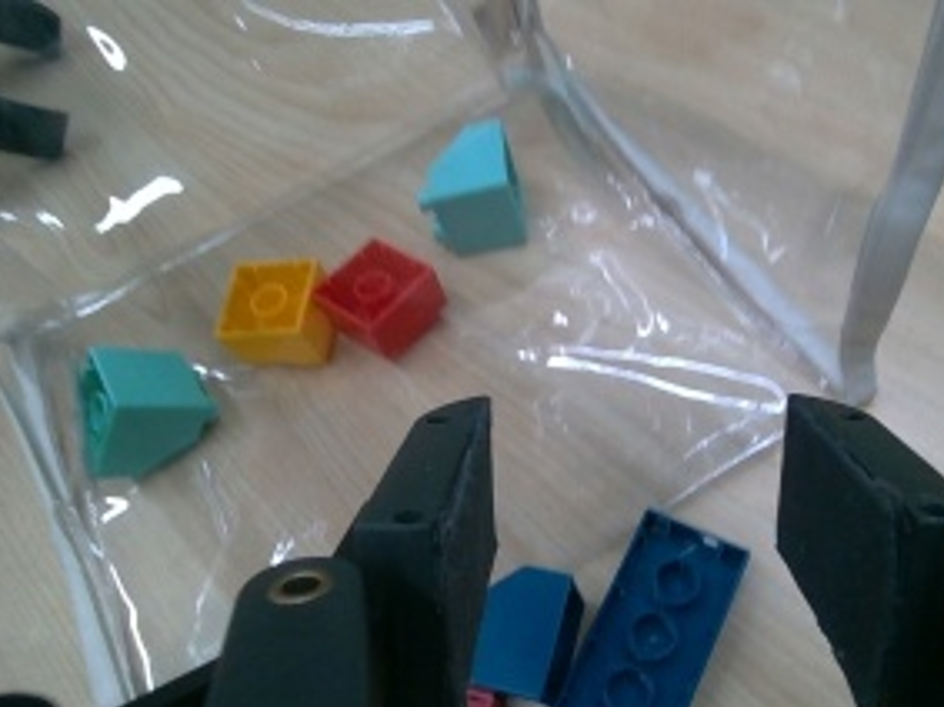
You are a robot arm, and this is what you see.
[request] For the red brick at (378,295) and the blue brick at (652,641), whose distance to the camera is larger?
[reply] The red brick.
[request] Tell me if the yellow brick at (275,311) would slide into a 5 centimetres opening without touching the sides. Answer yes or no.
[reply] Yes.
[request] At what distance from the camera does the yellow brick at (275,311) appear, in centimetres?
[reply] 25 centimetres.
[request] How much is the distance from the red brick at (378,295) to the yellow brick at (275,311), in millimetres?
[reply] 37 millimetres.
